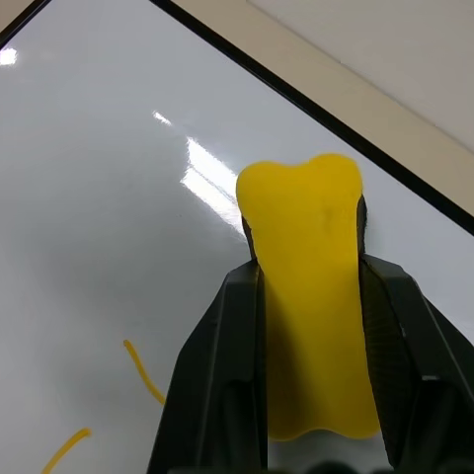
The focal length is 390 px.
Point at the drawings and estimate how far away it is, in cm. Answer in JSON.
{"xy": [140, 370], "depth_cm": 11.6}
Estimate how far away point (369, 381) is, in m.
0.09
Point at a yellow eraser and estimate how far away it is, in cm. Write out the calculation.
Pixel: (309, 297)
Edge pixels: (297, 164), (317, 429)
Apparent span = sqrt((317 - 297)**2 + (429 - 164)**2) = 266 px
True span ~ 6.5 cm
Depth = focal length * true span / apparent span = 390 * 6.5 / 266 = 9.5 cm
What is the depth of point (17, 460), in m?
0.11
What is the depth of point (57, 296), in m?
0.12
